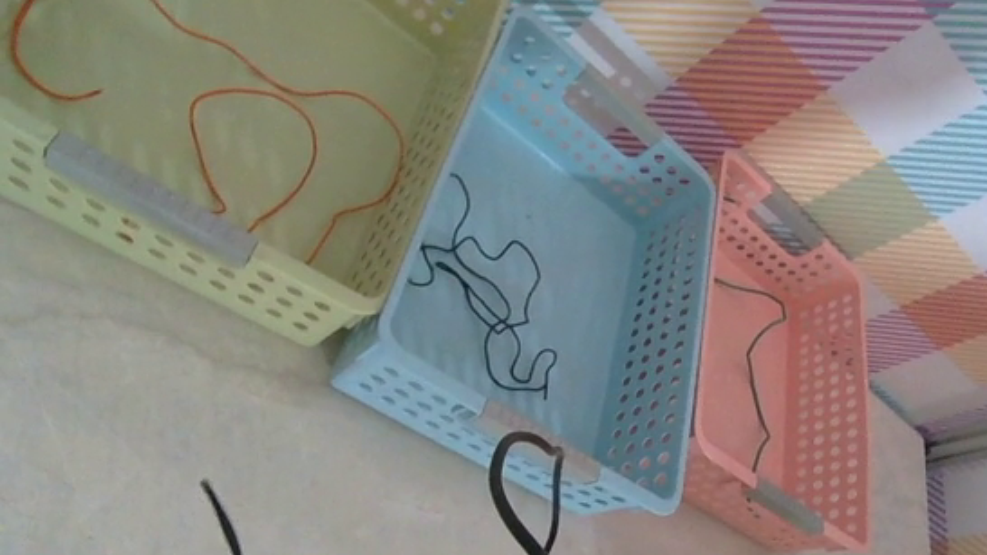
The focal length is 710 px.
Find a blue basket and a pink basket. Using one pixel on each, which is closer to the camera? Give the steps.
Blue basket: at (568, 174), depth ≈ 57.9 cm
Pink basket: at (817, 329), depth ≈ 70.1 cm
Comparison: 57.9 < 70.1
Answer: blue basket
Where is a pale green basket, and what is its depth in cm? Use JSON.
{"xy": [387, 17], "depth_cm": 50.5}
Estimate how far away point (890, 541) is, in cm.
73.9
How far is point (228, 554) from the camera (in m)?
0.334
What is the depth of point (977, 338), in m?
0.765
